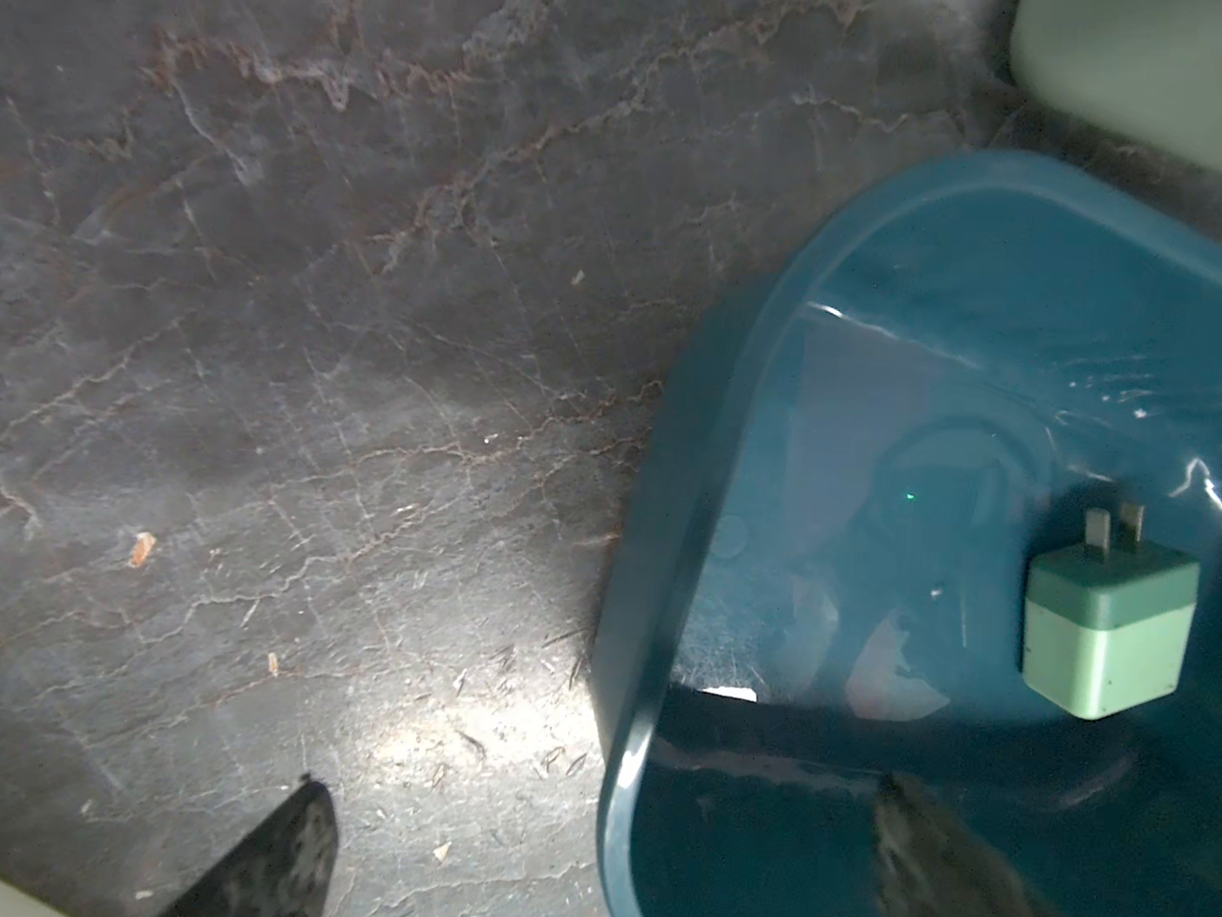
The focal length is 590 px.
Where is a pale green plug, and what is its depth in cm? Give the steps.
Location: (1108, 595)
Edge pixels: (1094, 719), (1122, 506)
Apparent size = sqrt((1122 - 1094)**2 + (719 - 506)**2) = 215 px
True size ~ 6.7 cm
Distance from the camera = focal length * true size / apparent size = 590 * 6.7 / 215 = 18.4 cm
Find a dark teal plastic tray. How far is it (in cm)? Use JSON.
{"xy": [1010, 355], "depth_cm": 17.1}
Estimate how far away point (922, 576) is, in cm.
18.7
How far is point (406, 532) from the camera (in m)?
0.149
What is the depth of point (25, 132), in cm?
11.6
